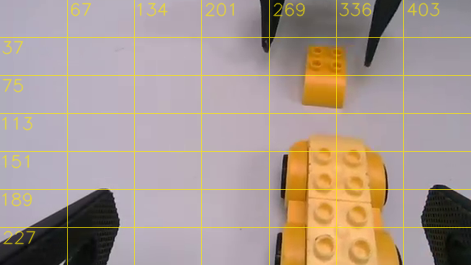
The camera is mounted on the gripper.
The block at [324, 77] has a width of 3.2 centimetres.
